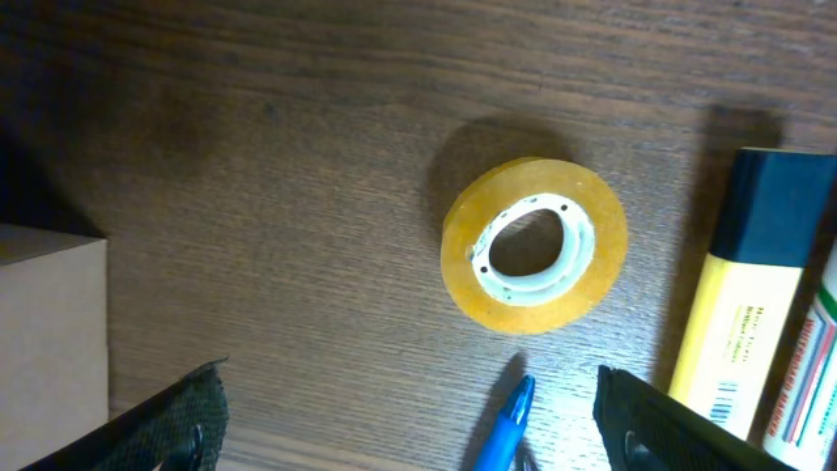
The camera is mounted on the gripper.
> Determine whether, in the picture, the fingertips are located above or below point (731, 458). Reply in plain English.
The fingertips appear above point (731, 458) in the picture.
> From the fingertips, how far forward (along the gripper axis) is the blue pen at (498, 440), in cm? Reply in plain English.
To be level with the blue pen at (498, 440), the gripper must still advance 4.0 centimetres.
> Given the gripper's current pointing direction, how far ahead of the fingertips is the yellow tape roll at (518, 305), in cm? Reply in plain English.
In the gripper's forward direction, the gap from the tips to the yellow tape roll at (518, 305) measures 4.1 centimetres.
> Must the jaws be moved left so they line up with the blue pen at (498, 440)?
no
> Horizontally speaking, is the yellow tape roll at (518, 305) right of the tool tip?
yes
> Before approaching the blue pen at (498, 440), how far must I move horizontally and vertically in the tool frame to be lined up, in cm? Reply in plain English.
The alignment correction needed for the blue pen at (498, 440) in the gripper frame is 3.1 centimetres right and 6.4 centimetres down.
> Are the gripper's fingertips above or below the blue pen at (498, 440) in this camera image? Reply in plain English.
In the camera image, the gripper's fingertips are above the blue pen at (498, 440).
